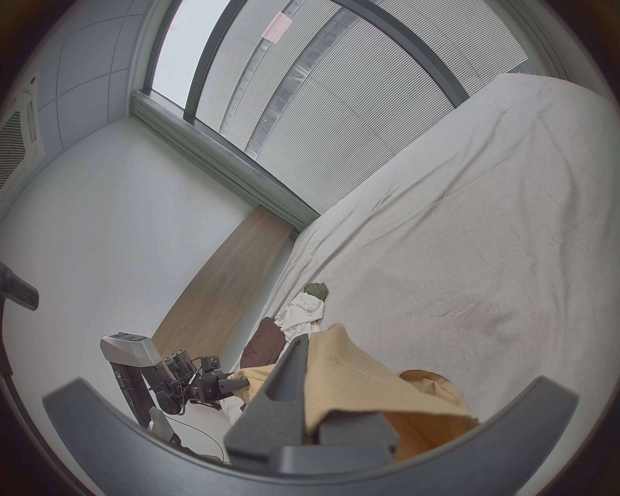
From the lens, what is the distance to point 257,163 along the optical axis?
1347mm

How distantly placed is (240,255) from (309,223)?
2.143ft

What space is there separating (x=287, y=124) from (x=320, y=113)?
10.14 inches

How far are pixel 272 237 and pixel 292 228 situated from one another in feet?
0.829

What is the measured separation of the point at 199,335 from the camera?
78.8 cm

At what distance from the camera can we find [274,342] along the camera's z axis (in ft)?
1.856

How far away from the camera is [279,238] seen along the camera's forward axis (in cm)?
142.7

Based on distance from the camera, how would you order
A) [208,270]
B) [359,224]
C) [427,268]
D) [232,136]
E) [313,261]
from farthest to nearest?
[232,136] → [208,270] → [313,261] → [359,224] → [427,268]

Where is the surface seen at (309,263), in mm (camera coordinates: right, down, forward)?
(2, 76, 892)

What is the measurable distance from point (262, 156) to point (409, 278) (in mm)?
1424

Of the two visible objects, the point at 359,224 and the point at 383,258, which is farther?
the point at 359,224

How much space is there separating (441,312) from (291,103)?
1.371 metres

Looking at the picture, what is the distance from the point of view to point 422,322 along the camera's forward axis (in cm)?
25.3

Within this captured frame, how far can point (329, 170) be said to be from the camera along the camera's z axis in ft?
3.962

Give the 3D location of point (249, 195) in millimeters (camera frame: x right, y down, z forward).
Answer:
(-540, -477, 1413)

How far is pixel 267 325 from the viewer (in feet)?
2.214

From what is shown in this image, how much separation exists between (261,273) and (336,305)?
814 millimetres

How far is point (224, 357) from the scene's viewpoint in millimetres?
816

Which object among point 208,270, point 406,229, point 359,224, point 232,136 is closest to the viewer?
point 406,229

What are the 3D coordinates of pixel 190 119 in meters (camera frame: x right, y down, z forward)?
(-1.115, -1.209, 1.108)

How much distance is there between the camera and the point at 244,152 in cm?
130.7

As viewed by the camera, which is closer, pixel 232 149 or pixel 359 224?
pixel 359 224

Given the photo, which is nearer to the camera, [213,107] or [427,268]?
[427,268]
